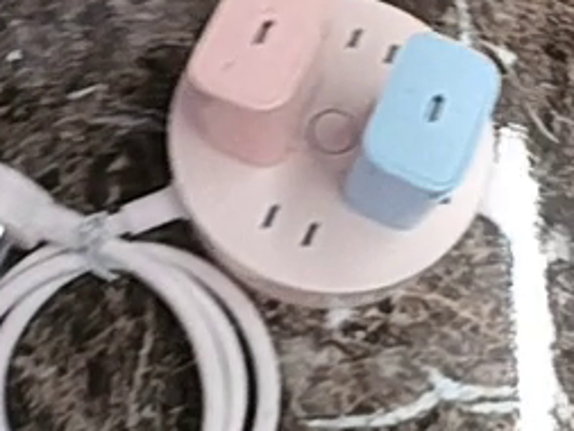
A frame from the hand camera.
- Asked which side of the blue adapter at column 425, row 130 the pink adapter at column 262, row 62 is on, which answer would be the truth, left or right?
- left
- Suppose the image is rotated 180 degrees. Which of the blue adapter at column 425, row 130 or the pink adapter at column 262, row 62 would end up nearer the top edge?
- the blue adapter
